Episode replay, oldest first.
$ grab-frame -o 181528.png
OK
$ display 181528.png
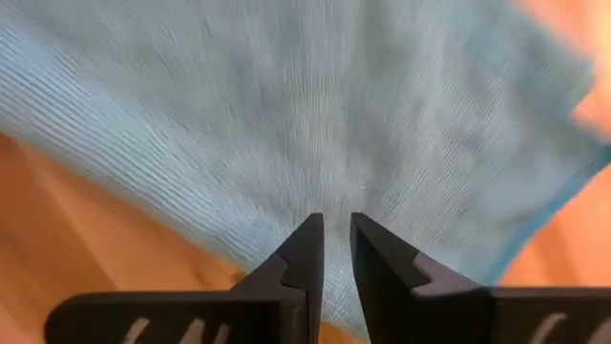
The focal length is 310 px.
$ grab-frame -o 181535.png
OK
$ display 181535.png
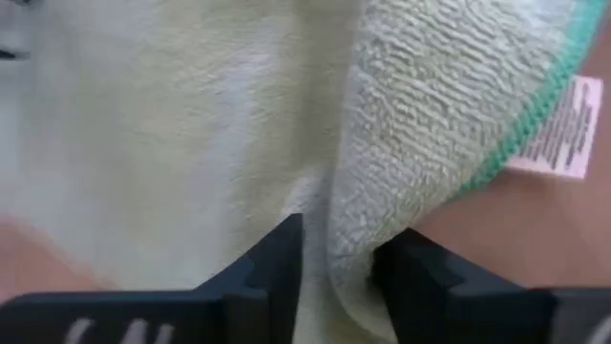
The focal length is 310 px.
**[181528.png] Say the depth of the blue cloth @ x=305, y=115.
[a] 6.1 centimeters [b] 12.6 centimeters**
b

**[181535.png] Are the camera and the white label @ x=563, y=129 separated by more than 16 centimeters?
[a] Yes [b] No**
b

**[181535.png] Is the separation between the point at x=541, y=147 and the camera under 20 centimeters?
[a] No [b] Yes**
b

